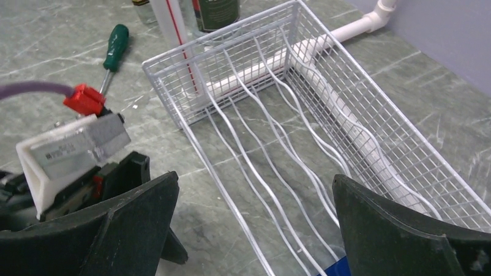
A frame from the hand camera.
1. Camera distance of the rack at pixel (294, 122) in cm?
About 42.4 centimeters.
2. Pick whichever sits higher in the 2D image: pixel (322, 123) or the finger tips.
Pixel (322, 123).
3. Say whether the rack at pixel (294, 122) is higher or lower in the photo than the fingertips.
Higher.
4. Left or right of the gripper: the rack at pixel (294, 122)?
Right.
